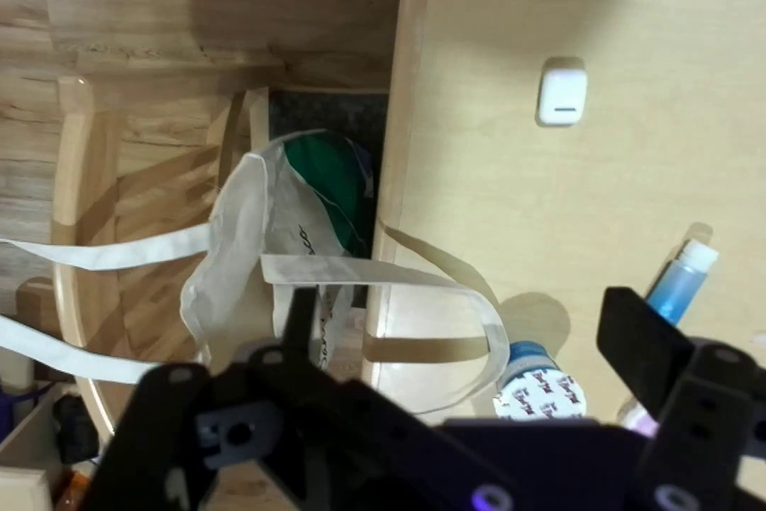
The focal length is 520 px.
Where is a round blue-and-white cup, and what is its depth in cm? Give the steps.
Location: (540, 397)
Opposite edges: (499, 380), (575, 380)
Span in pixels = 575 - 499 = 76 px
True span ≈ 8.3 cm
Distance from the camera = focal length * true span / span in pixels = 520 * 8.3 / 76 = 56.8 cm
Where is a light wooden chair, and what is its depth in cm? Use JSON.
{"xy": [71, 213], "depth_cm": 51.2}
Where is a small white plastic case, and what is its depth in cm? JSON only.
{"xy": [562, 95], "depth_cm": 51.4}
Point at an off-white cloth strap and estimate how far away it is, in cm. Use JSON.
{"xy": [398, 272], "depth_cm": 59.4}
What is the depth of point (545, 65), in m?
0.519
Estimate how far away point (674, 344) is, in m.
0.126
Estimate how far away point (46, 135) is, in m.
1.421
